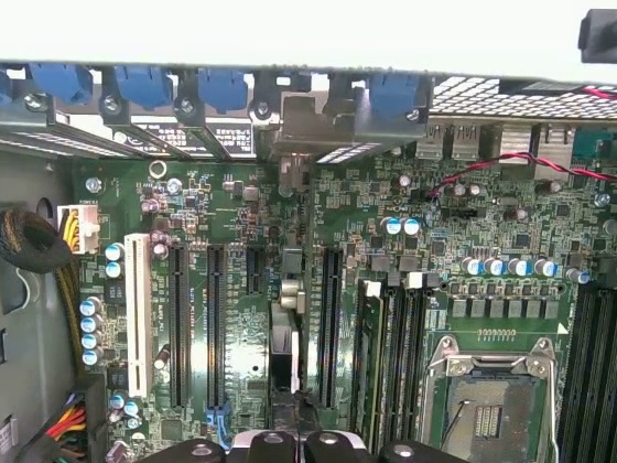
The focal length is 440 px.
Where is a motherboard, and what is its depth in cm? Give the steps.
Pixel: (417, 309)
Edge pixels: (83, 303), (573, 325)
Size in pixels = √((573 - 83)² + (325 - 303)²) = 490 px
True size ≈ 26.9 cm
Distance from the camera = focal length · true size / size in pixels = 440 · 26.9 / 490 = 24.2 cm
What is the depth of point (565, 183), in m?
0.229
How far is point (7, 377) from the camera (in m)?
0.182
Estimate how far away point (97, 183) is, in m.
0.221
